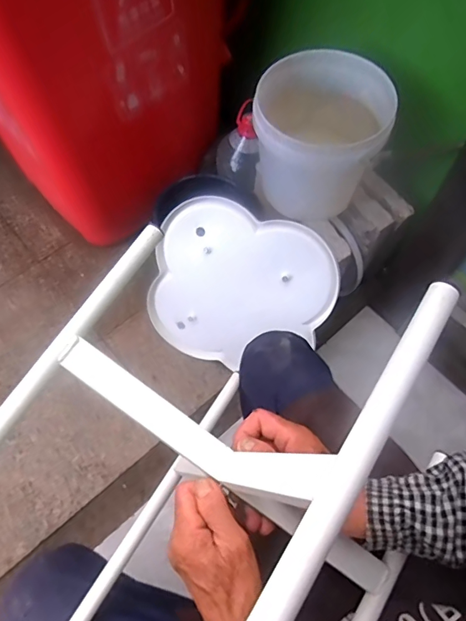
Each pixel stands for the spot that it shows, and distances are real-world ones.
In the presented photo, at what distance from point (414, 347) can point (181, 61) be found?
0.778 meters

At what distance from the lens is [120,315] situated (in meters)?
1.134

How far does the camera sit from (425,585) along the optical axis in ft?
1.411

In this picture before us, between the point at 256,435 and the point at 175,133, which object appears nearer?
the point at 256,435

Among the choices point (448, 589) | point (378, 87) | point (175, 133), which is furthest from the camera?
point (175, 133)

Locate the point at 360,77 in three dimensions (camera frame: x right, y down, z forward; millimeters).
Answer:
(221, -404, 770)

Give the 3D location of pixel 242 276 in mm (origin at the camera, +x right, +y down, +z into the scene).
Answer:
(20, -73, 948)

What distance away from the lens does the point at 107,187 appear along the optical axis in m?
1.015

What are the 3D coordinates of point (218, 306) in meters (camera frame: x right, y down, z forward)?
(-0.033, -0.008, 0.999)

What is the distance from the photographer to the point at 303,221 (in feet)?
3.009

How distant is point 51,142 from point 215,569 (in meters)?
0.797

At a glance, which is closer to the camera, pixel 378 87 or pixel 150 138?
pixel 378 87

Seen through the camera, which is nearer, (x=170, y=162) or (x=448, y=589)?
(x=448, y=589)

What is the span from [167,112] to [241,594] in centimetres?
87.4

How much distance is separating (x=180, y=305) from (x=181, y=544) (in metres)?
0.683

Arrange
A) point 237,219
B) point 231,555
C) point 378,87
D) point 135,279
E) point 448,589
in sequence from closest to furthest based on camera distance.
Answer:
point 231,555
point 448,589
point 378,87
point 237,219
point 135,279

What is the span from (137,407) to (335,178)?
55.5cm

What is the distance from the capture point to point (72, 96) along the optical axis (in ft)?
2.581

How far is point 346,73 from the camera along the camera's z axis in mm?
777

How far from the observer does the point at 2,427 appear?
0.379 m

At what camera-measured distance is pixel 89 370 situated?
0.393m

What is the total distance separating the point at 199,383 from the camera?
42.32 inches

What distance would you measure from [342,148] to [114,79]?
1.379ft
